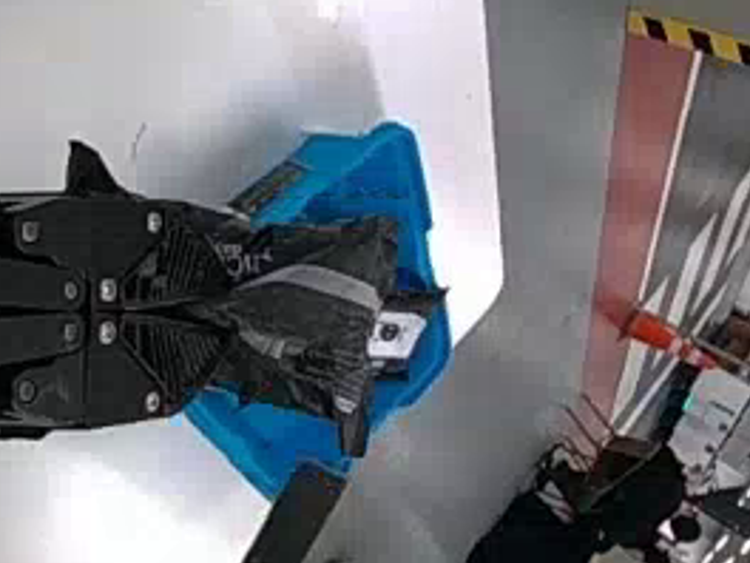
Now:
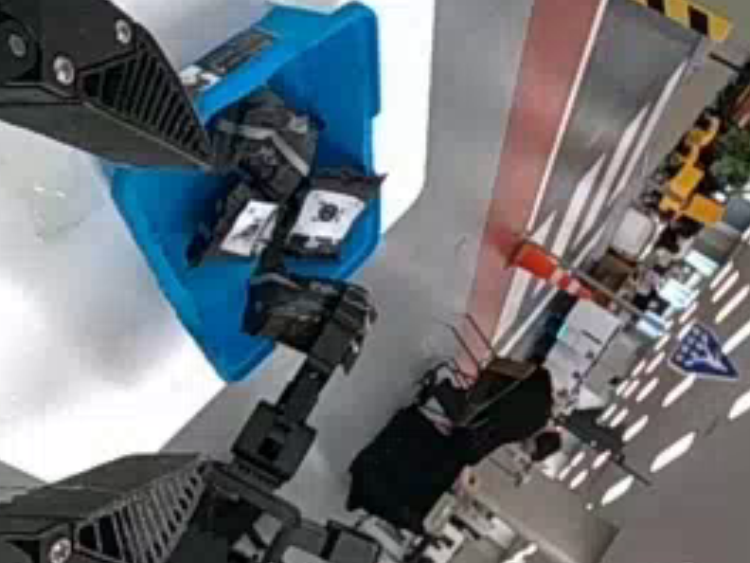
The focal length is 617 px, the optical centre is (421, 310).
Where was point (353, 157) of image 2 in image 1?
[408, 272]
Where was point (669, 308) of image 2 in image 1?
out of view
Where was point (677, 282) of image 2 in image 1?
out of view
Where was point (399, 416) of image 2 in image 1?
[516, 503]
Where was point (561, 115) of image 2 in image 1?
[662, 181]
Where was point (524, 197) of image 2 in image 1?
[632, 265]
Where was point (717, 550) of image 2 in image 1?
out of view
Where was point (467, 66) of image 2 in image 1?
[556, 145]
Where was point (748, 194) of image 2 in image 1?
out of view
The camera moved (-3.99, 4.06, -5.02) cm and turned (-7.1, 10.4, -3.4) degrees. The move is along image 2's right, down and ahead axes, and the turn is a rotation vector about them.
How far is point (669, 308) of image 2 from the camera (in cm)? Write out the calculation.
Match in image 1: out of view, so can't triangulate
Estimated depth ≈ 930.9 cm
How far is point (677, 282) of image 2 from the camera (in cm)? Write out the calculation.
Match in image 1: out of view, so can't triangulate
Estimated depth ≈ 936.0 cm
